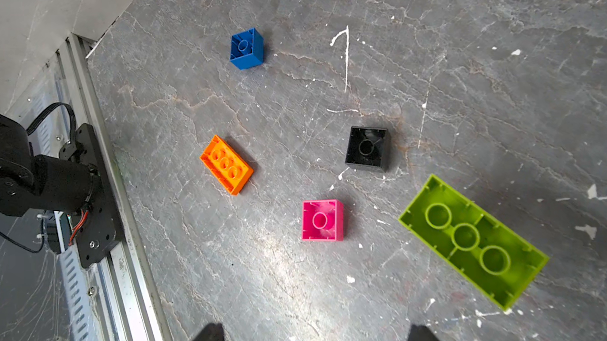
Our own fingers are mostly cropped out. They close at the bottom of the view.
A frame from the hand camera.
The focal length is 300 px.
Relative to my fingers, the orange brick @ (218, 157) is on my left.
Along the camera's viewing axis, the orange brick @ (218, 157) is 32.6 centimeters out.
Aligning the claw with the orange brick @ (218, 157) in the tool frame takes 11.4 centimeters left and 4.8 centimeters down.
